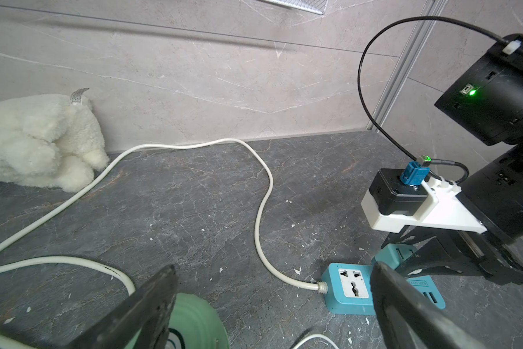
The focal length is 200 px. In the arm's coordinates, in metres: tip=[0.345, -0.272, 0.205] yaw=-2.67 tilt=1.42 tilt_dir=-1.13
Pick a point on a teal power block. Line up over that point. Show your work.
Teal power block: at (347, 300)
Spot straight below the gripper: below the image
Error right in the image ≈ 0.123 m
Error up in the image ≈ 0.061 m
Image right, in the arm's axes = (cos(yaw), sin(yaw)) = (cos(-2.67), sin(-2.67)) = (-0.891, -0.454)
Image up, in the arm's axes = (-sin(yaw), cos(yaw)) = (0.454, -0.891)
Move = error right × image right + error up × image up = 0.123 × (-0.891, -0.454) + 0.061 × (0.454, -0.891) = (-0.082, -0.110) m
Target = tip + move = (0.345, -0.272) + (-0.082, -0.110) = (0.263, -0.382) m
Length of the move = √((-0.082)² + (-0.110)²) = 0.137 m
Lined up before moving (within 0.02 m)? 0.137 ≥ 0.02, so no
